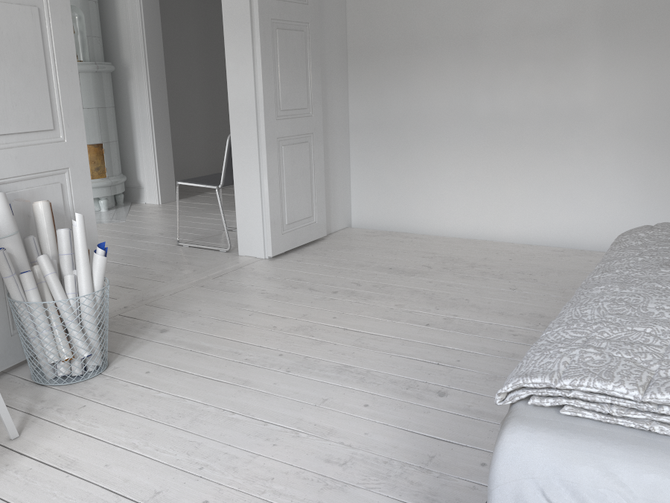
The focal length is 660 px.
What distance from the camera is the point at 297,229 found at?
176 inches

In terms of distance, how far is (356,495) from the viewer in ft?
5.93

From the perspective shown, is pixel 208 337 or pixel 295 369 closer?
pixel 295 369

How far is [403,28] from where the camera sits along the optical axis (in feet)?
15.2

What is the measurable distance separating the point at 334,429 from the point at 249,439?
0.90 ft

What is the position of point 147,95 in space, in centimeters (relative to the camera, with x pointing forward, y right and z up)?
(621, -177, 146)

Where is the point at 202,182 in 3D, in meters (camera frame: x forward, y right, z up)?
(4.60, -0.92, 0.48)

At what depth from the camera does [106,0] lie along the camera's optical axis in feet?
20.3

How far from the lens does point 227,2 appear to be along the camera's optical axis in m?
4.00

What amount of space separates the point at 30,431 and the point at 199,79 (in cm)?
628

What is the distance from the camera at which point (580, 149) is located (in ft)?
13.8

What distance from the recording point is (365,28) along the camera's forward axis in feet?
15.7

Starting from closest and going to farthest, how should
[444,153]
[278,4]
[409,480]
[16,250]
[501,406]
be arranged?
[409,480] → [501,406] → [16,250] → [278,4] → [444,153]

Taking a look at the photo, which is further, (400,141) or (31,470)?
(400,141)

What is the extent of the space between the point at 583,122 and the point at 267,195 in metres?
2.05

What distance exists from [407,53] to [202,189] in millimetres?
3377

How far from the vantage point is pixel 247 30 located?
13.0ft

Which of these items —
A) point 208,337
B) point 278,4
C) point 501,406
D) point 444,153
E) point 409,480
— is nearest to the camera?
point 409,480

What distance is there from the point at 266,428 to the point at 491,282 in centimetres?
187

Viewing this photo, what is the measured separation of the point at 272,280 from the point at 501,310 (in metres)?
1.34

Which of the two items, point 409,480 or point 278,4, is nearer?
point 409,480

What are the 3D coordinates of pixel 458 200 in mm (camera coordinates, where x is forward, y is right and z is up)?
(4720, 883, 363)

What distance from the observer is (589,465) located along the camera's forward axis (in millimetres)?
1046
